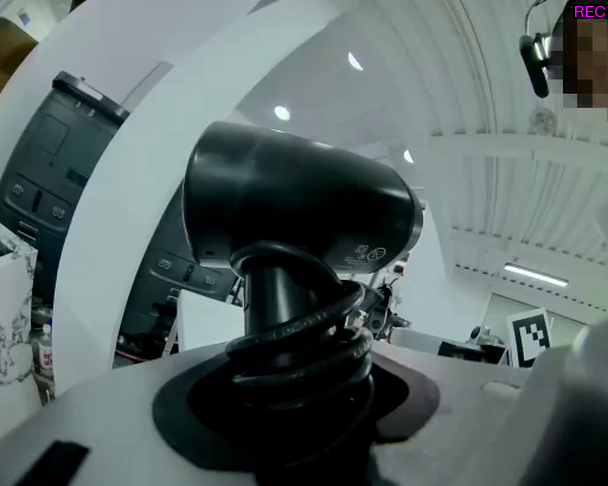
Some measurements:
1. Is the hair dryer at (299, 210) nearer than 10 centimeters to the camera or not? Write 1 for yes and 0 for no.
1
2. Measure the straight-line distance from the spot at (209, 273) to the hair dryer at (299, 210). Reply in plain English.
That's roughly 88.8 centimeters.
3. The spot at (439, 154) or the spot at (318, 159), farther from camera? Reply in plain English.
The spot at (439, 154) is the farther one.
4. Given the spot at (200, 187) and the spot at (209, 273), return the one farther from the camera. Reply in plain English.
The farther one is the spot at (209, 273).
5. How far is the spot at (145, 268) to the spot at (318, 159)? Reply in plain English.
Just about 88.1 centimeters.
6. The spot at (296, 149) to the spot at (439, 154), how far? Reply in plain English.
About 244.8 centimeters, straight-line.
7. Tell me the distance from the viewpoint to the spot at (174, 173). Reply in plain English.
Somewhere near 55.1 centimeters.
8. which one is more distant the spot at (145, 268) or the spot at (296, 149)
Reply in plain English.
That would be the spot at (145, 268).
